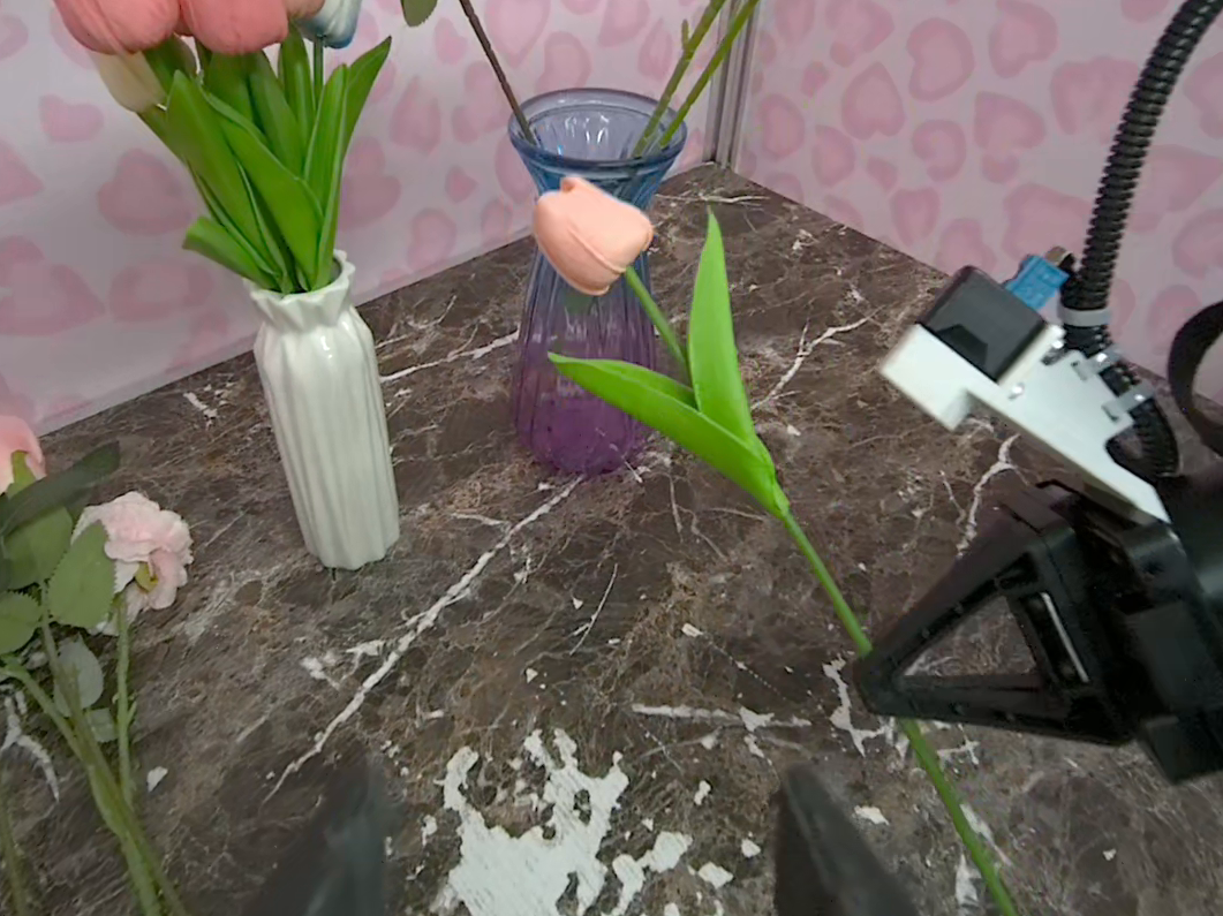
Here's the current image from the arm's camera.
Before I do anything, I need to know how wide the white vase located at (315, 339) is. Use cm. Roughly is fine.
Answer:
6 cm
